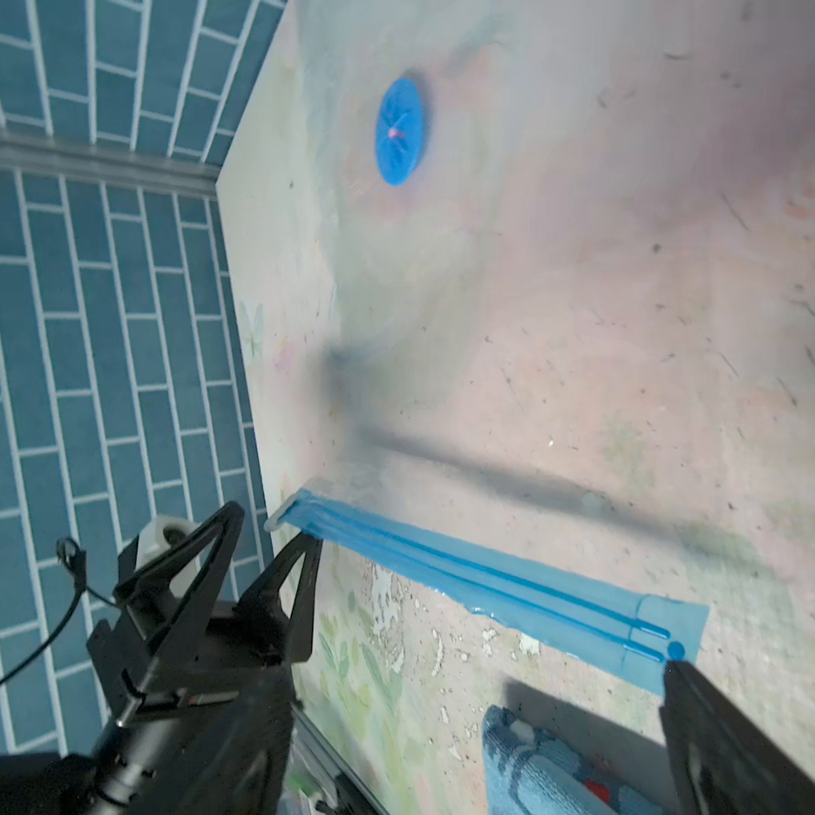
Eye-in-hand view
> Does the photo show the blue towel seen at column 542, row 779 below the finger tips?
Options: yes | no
yes
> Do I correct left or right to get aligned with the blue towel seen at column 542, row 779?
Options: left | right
right
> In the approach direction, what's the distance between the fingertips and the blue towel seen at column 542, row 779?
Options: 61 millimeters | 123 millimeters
61 millimeters
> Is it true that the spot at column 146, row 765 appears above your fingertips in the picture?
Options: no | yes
no
